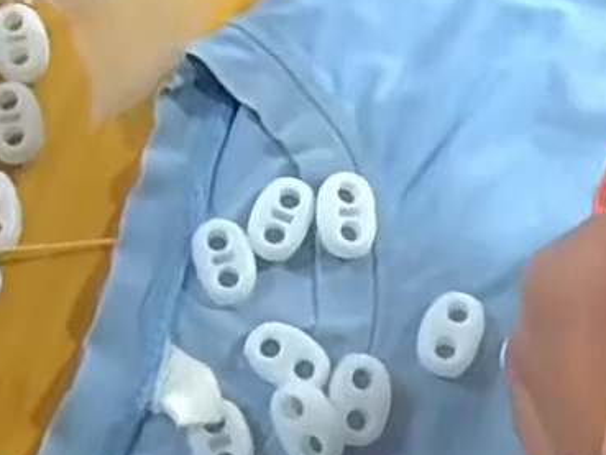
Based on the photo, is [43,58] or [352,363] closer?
[352,363]

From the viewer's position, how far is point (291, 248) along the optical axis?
0.25 metres

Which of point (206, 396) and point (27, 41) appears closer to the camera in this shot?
point (206, 396)

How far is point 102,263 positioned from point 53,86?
5.1 cm

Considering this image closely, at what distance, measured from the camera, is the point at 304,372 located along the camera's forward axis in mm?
239

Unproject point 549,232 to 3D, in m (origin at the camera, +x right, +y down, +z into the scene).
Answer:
(0.065, 0.001, 0.257)

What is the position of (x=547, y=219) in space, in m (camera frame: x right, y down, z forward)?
(0.064, -0.002, 0.258)

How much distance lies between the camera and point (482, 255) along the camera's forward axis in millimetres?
253

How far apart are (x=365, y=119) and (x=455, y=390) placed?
2.95 inches

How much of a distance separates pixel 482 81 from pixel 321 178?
51 millimetres

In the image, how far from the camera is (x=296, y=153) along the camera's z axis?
25.9cm

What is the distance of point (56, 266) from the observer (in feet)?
0.82

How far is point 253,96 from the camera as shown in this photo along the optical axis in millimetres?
257

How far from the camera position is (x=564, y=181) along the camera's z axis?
0.859 feet

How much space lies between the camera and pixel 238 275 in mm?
246

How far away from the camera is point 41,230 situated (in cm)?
25.1

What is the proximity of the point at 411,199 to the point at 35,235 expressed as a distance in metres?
0.10

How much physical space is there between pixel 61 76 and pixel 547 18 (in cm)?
13.3

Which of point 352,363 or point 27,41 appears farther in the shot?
point 27,41

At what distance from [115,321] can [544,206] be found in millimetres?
116

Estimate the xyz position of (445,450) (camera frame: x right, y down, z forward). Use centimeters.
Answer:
(3.5, 5.5, 23.7)
